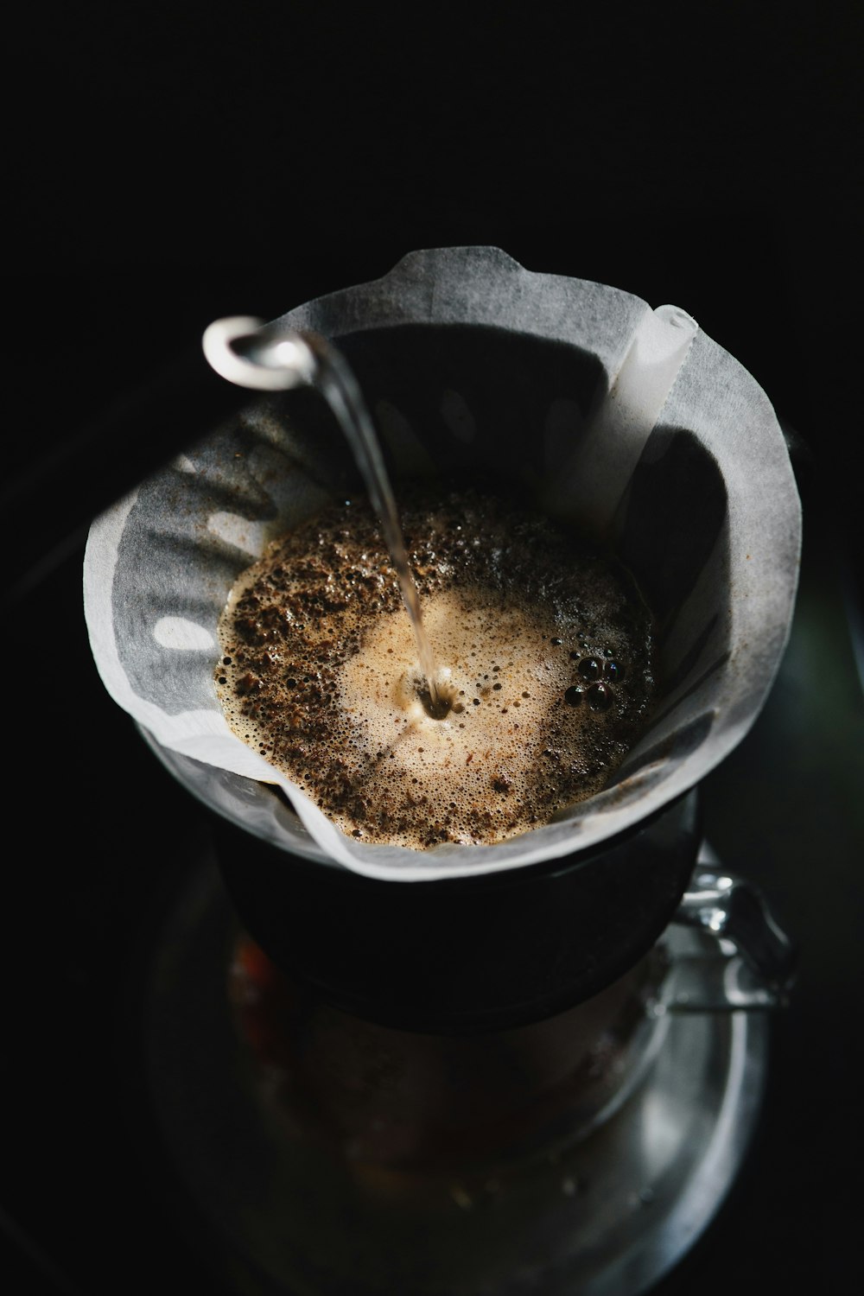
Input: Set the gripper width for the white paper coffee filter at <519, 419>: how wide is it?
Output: Something like 5.1 inches.
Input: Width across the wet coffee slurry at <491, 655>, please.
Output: That'd be about 3.1 inches.
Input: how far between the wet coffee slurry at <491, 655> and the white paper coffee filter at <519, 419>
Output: The distance is about 1.8 inches.
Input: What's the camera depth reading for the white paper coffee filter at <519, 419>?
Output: It's 13.3 inches away.
